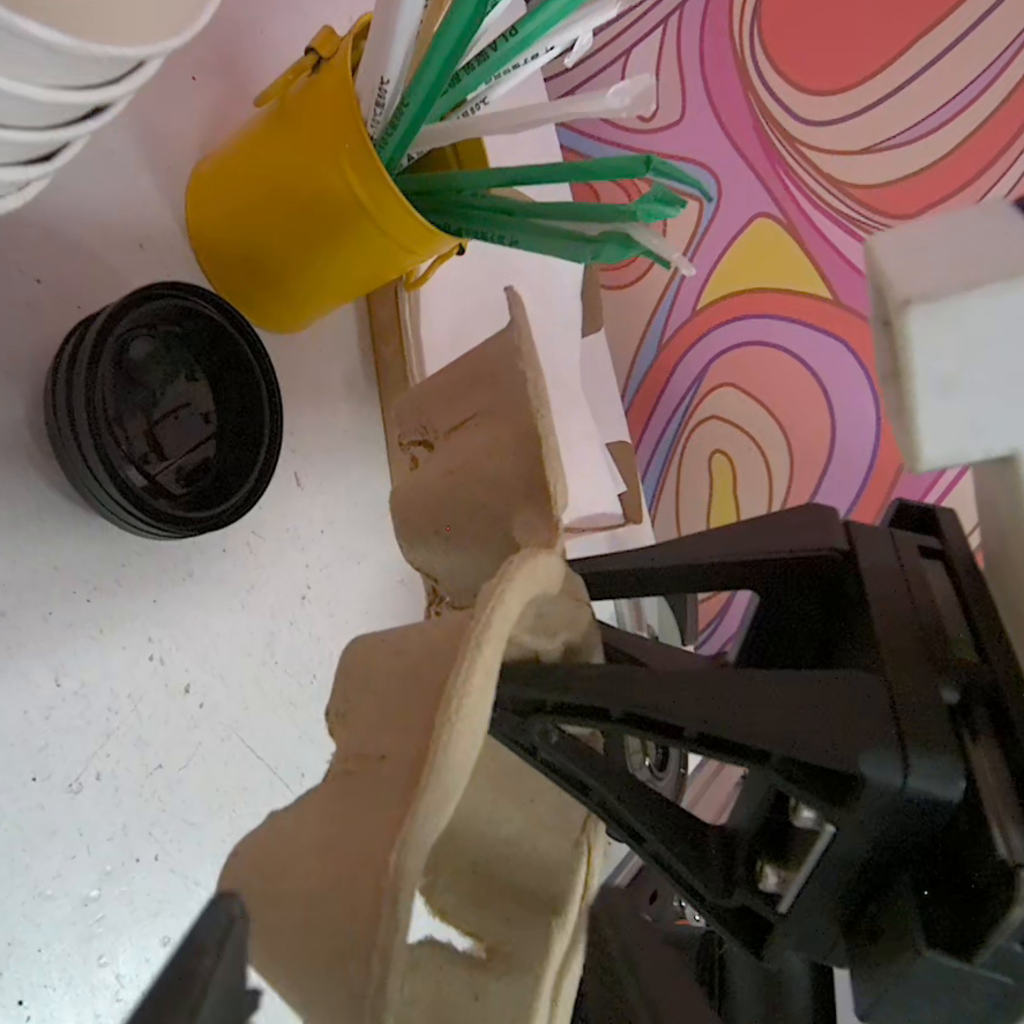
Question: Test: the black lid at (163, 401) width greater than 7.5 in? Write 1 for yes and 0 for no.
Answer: 0

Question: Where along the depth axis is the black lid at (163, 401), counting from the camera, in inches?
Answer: Around 12.0 in

